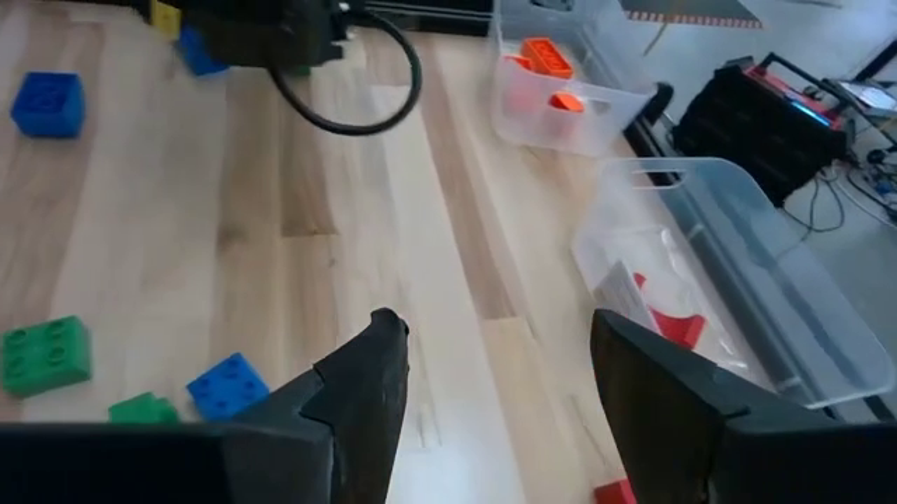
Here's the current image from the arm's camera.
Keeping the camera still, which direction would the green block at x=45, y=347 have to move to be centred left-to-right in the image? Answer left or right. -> Right
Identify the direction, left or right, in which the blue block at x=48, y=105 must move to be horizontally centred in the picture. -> Right
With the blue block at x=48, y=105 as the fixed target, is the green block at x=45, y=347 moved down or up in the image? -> Up
